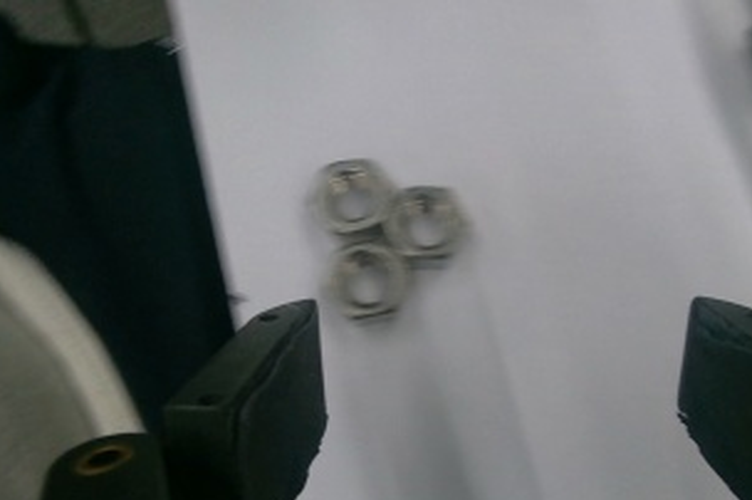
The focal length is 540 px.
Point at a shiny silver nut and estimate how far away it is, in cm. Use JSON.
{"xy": [367, 278], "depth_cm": 15.7}
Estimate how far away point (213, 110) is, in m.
0.16
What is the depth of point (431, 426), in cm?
15.0
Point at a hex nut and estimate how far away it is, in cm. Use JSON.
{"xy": [354, 189], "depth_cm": 15.9}
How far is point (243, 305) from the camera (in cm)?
15.3
